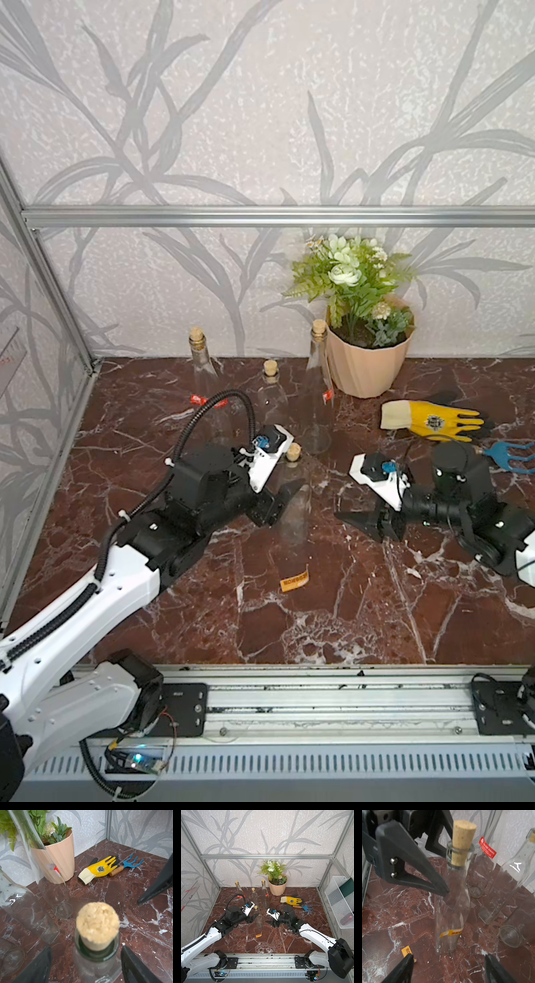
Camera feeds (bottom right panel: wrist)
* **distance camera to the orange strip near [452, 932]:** 18 cm
